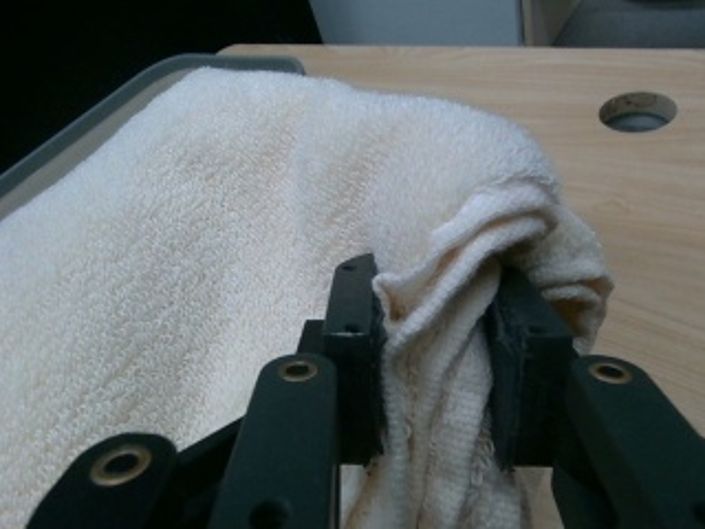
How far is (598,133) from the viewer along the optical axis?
32.3 cm

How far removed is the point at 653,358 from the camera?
0.213m

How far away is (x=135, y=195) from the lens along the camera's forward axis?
0.119 meters

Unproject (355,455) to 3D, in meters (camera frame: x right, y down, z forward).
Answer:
(0.001, 0.030, 0.076)

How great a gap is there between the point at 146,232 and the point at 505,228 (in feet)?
0.268

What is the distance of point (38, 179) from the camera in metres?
0.389

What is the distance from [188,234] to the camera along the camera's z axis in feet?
0.368

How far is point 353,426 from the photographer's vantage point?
7.5cm

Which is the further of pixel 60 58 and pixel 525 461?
pixel 60 58

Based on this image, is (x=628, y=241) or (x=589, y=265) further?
(x=628, y=241)

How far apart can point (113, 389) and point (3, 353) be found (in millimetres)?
22

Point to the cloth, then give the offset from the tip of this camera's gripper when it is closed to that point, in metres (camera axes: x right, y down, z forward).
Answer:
(443,331), offset (-0.001, 0.005, -0.034)

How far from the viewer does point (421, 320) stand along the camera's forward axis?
0.075 metres

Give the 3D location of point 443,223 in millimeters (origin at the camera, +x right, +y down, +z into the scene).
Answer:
(15, -6, 75)

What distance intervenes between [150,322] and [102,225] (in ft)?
0.094

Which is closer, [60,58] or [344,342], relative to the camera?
[344,342]

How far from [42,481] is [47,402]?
1.4 cm

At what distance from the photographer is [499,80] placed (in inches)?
15.97
